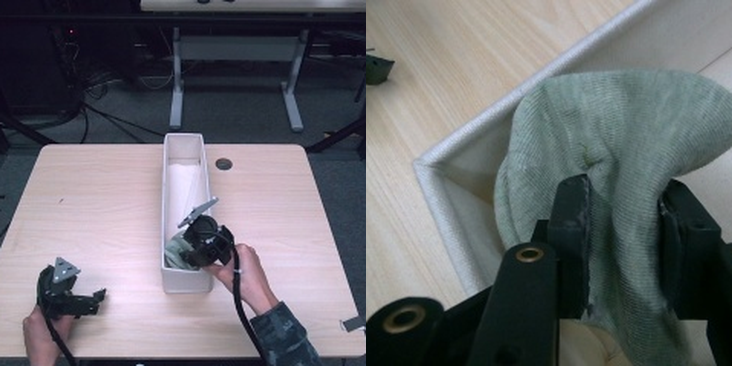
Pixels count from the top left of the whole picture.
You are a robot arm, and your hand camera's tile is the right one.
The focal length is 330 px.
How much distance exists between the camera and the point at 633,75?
0.307ft

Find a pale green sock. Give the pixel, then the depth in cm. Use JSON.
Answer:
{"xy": [610, 144], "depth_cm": 10.0}

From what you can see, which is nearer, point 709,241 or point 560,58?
point 709,241

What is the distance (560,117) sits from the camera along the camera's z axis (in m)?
0.099

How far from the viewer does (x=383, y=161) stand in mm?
227

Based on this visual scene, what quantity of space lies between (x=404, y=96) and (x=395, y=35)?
0.053 m

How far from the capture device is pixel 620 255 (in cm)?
8.8

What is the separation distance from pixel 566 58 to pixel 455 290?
14.8cm

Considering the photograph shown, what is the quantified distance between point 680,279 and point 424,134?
0.198 meters

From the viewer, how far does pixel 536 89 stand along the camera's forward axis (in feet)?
0.325

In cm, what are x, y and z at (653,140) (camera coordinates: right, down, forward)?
(2.8, -1.1, 8.7)

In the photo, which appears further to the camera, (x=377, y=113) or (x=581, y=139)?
(x=377, y=113)

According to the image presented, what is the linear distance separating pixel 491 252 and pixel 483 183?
0.028m

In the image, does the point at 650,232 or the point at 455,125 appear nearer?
the point at 650,232

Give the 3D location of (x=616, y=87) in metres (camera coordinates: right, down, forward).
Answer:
(0.020, -0.028, 0.095)

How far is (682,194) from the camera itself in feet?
0.284

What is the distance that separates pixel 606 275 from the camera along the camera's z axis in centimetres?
9.7

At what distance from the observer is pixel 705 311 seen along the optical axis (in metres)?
0.074
